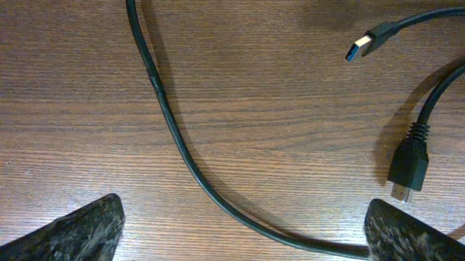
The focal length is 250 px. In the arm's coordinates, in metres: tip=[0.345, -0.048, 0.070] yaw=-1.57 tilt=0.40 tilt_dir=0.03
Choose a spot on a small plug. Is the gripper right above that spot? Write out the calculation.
Small plug: at (410, 159)
Going straight down, the gripper lands at: (249, 164)
Gap right in the image ≈ 0.104 m
Gap up in the image ≈ 0.007 m
Image right, in the arm's axes = (cos(yaw), sin(yaw)) = (cos(-1.57), sin(-1.57)) = (0.001, -1.000)
Image up, in the arm's axes = (-sin(yaw), cos(yaw)) = (1.000, 0.001)
Move = gap right × image right + gap up × image up = 0.104 × (0.001, -1.000) + 0.007 × (1.000, 0.001) = (0.007, -0.104) m
Target = tip + move = (0.345, -0.048) + (0.007, -0.104) = (0.352, -0.152) m
Distance to move = √(0.007² + (-0.104)²) = 0.104 m
Lined up (within 0.02 m)? 0.104 ≥ 0.02, so no
